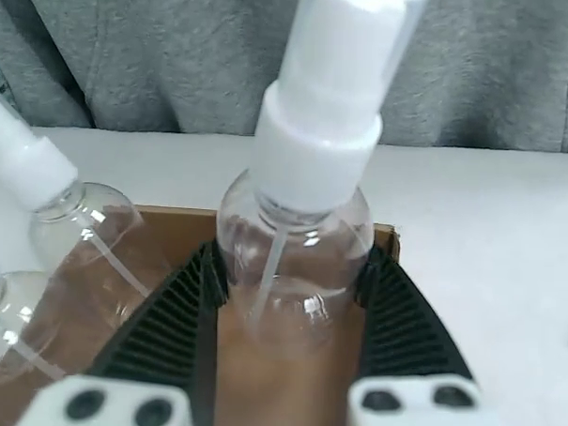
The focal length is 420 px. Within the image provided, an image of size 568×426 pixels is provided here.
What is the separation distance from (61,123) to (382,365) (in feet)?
1.336

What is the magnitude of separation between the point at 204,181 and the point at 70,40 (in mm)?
147

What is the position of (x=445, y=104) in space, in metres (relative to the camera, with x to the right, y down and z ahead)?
(0.118, -0.079, 0.306)

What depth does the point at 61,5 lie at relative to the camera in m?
0.307

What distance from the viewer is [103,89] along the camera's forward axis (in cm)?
36.0

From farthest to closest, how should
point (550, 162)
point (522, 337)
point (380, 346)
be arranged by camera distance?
1. point (550, 162)
2. point (522, 337)
3. point (380, 346)

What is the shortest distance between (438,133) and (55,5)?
0.298 m

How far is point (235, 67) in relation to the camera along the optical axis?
1.054 feet

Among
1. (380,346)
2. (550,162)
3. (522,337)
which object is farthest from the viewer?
(550,162)

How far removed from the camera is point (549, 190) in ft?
0.889

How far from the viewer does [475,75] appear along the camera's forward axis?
286mm

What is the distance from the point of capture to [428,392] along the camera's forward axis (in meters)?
0.075

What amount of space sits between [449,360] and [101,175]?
33.5 cm

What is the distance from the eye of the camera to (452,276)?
237 millimetres

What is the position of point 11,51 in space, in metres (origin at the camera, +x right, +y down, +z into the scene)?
(-0.223, -0.133, 0.352)

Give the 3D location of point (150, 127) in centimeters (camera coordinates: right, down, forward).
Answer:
(-12.1, -7.8, 38.9)

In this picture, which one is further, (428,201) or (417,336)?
(428,201)

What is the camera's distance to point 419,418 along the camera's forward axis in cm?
7.0

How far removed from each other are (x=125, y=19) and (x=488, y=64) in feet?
0.834

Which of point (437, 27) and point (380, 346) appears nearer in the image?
point (380, 346)

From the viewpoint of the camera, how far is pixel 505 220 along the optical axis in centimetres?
25.8

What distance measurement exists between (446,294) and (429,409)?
0.563ft
